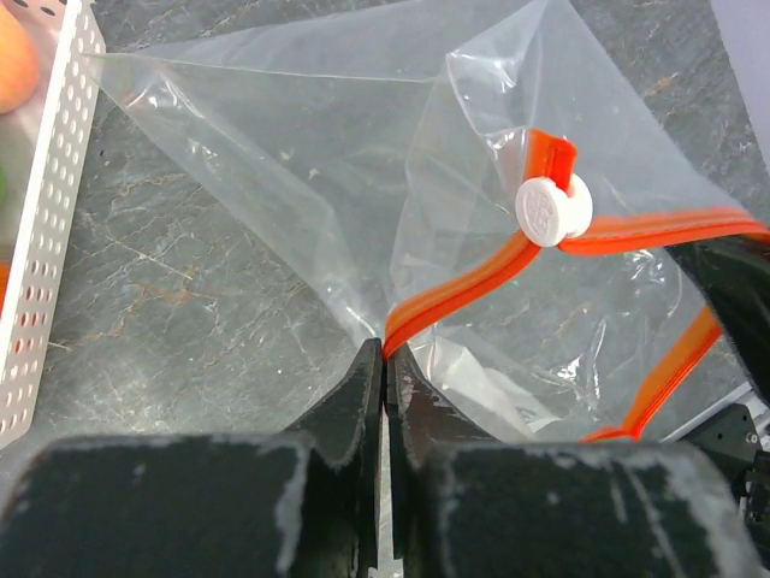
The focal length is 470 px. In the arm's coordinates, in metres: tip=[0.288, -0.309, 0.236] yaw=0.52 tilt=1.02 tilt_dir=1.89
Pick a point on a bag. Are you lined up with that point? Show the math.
Bag: pixel (375, 139)
Going straight down, the gripper lands at: (299, 343)
Gap right in the image ≈ 0.061 m
Gap up in the image ≈ 0.171 m
Image right, in the arm's axes = (cos(yaw), sin(yaw)) = (cos(0.52), sin(0.52)) = (0.868, 0.497)
Image up, in the arm's axes = (-sin(yaw), cos(yaw)) = (-0.497, 0.868)
Move = gap right × image right + gap up × image up = 0.061 × (0.868, 0.497) + 0.171 × (-0.497, 0.868) = (-0.032, 0.179) m
Target = tip + move = (0.288, -0.309) + (-0.032, 0.179) = (0.256, -0.130) m
Length of the move = √((-0.032)² + 0.179²) = 0.182 m
Lined up (within 0.02 m)? 0.182 ≥ 0.02, so no
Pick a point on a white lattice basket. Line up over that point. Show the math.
White lattice basket: pixel (43, 135)
Going straight down, the gripper lands at: (299, 343)
Gap right in the image ≈ -0.144 m
Gap up in the image ≈ 0.109 m
Image right, in the arm's axes = (cos(yaw), sin(yaw)) = (cos(0.52), sin(0.52)) = (0.868, 0.497)
Image up, in the arm's axes = (-sin(yaw), cos(yaw)) = (-0.497, 0.868)
Move = gap right × image right + gap up × image up = -0.144 × (0.868, 0.497) + 0.109 × (-0.497, 0.868) = (-0.179, 0.023) m
Target = tip + move = (0.288, -0.309) + (-0.179, 0.023) = (0.109, -0.286) m
Length of the move = √((-0.179)² + 0.023²) = 0.180 m
Lined up before moving (within 0.02 m)? 0.180 ≥ 0.02, so no
